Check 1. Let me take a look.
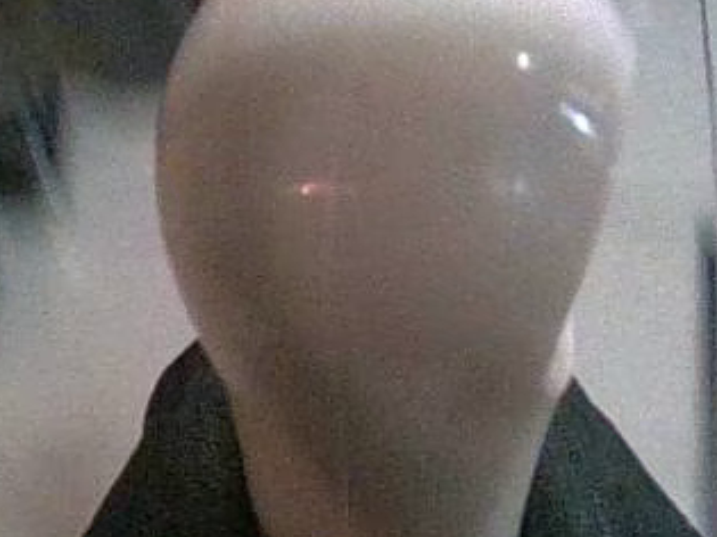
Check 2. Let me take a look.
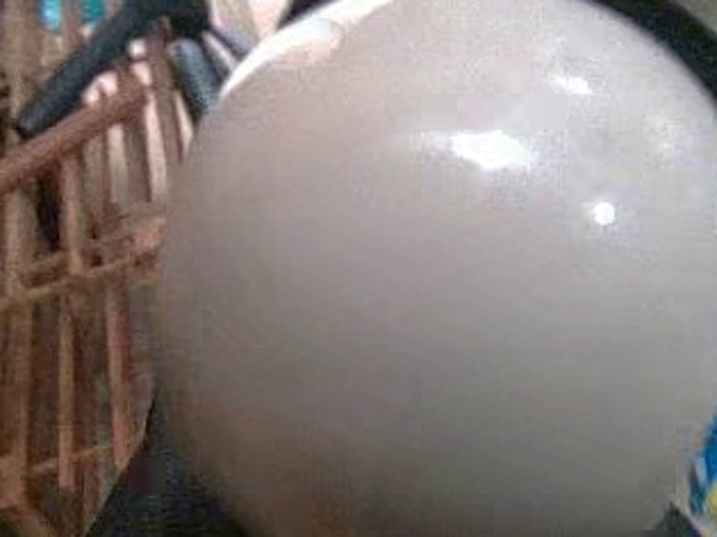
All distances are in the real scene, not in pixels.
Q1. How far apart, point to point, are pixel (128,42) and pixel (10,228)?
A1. Approx. 21.0cm

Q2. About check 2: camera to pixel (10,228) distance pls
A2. Approx. 64.1cm

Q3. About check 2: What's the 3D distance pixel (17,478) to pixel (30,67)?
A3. Approx. 36.1cm

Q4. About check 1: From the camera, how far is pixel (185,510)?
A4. Approx. 6.0cm

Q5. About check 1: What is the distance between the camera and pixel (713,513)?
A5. Approx. 61.7cm

